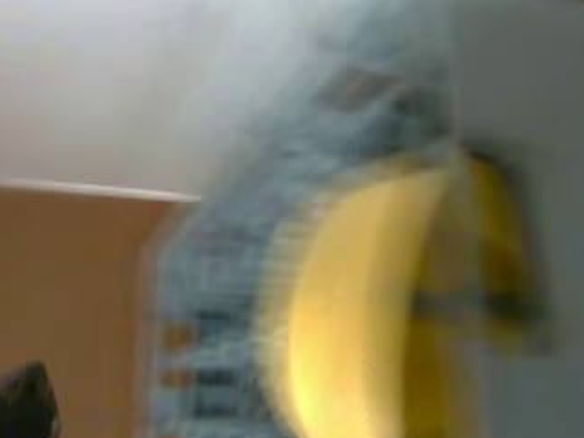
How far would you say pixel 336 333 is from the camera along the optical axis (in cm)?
16.4

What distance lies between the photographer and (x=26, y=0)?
0.366 meters

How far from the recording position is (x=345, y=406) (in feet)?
0.532

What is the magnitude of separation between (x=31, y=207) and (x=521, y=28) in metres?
0.620

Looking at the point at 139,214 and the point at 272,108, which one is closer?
the point at 272,108

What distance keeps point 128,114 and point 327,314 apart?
0.395 metres

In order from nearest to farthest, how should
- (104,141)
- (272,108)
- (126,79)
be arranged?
(126,79)
(272,108)
(104,141)

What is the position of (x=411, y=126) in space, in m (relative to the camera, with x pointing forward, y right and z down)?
(0.288, 0.060, -0.046)

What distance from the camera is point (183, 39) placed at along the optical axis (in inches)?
15.83

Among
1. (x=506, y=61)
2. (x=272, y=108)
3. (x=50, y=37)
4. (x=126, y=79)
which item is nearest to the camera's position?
(x=506, y=61)

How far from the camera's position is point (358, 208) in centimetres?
17.5

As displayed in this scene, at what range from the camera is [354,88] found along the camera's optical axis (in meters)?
0.268

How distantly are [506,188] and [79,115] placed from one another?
1.417 feet

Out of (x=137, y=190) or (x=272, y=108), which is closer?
(x=272, y=108)

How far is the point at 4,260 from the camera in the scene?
66.4 cm

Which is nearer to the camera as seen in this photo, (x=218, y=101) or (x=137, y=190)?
(x=218, y=101)

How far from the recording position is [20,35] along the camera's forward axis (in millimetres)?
405

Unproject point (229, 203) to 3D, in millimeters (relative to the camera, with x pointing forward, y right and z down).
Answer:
(443, -45, -12)

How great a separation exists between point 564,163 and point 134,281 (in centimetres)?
59.4

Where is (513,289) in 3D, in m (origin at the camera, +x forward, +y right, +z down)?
(0.164, 0.063, 0.020)

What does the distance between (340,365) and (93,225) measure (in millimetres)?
592

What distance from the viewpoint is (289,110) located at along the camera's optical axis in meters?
0.300

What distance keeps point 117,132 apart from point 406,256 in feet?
1.469
